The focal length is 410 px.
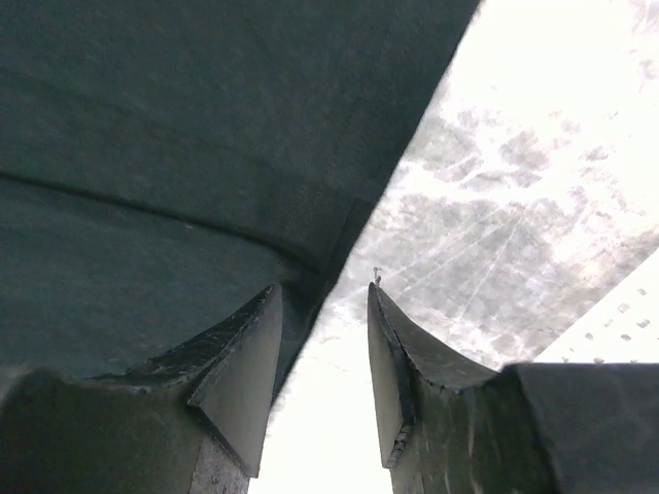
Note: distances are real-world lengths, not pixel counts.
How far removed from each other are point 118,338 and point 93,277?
0.109 ft

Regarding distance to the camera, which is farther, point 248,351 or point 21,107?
point 21,107

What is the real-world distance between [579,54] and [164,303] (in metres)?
0.187

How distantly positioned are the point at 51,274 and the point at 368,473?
0.202 metres

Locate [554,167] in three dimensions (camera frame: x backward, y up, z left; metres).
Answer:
(-0.160, 0.031, -0.086)

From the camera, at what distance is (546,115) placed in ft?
0.491

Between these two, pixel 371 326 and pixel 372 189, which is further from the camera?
pixel 372 189

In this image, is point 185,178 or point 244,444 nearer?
point 244,444

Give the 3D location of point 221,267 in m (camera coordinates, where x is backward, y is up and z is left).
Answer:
(-0.168, -0.009, 0.048)

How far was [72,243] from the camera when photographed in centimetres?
15.8

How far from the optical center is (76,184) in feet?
0.483

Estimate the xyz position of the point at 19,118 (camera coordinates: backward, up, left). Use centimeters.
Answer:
(-13.5, 4.2, 10.7)

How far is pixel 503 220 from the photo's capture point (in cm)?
16.9

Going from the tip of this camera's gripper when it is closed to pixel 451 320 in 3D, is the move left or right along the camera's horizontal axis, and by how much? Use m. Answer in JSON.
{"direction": "right", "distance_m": 0.059}

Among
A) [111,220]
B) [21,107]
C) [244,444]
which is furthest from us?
[111,220]

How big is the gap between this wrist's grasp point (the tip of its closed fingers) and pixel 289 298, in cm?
3.3

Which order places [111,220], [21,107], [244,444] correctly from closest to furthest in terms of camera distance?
[244,444] → [21,107] → [111,220]

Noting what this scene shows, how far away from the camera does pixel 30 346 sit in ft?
0.590

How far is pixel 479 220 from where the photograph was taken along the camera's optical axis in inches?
6.63

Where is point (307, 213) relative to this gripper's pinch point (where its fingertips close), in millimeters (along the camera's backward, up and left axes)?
(-11, 31, 7)

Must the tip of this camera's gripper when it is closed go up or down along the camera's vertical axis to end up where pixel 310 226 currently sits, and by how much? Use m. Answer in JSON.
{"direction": "up", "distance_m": 0.026}

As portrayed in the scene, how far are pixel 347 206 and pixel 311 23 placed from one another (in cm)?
6.5

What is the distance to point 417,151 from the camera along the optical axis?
0.152 metres

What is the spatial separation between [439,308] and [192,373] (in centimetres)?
13.8

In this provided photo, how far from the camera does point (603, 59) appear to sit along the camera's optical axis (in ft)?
0.465

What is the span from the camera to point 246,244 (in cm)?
16.4

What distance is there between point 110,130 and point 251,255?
6.8 cm
